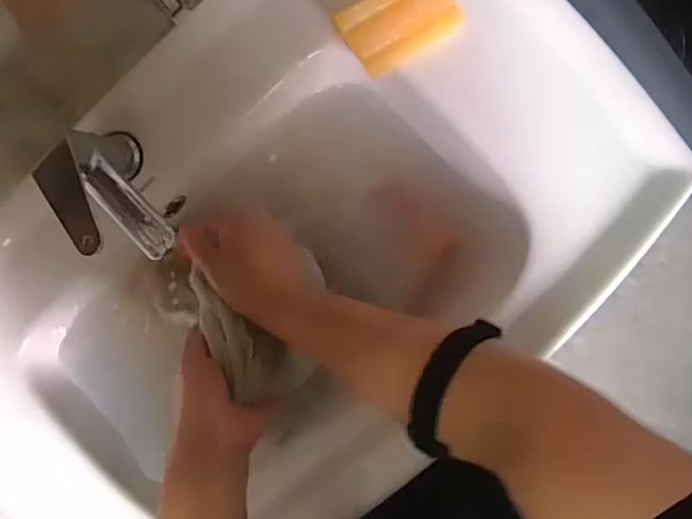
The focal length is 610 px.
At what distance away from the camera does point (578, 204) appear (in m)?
0.524

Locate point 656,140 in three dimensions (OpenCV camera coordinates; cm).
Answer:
(30.0, -10.3, 51.4)

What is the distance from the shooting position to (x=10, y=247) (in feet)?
1.741

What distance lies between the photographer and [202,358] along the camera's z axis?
0.463 meters

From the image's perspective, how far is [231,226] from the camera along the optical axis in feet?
1.607

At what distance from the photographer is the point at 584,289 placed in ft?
1.778

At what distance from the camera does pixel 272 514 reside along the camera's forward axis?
564 mm

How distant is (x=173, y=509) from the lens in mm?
412

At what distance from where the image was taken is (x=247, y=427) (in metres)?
0.462

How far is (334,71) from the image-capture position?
0.582m

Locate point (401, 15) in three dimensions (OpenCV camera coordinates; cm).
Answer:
(5.5, -21.8, 51.5)
